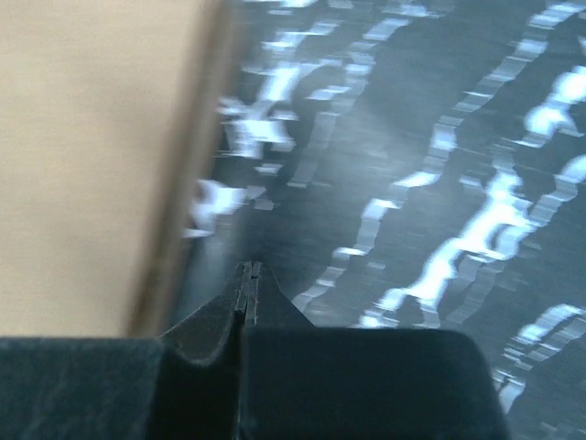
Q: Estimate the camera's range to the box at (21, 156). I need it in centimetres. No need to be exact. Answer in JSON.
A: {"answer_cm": 11}
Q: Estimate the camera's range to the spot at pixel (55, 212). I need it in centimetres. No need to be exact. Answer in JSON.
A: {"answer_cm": 11}
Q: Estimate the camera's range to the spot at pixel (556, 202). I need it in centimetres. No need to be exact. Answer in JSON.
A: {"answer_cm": 16}
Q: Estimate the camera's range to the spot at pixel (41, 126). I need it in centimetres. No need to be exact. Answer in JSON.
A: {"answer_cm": 11}
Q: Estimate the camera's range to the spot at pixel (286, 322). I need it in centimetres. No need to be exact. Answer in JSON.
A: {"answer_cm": 9}
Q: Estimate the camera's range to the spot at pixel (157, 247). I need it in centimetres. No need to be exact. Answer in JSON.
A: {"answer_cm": 12}
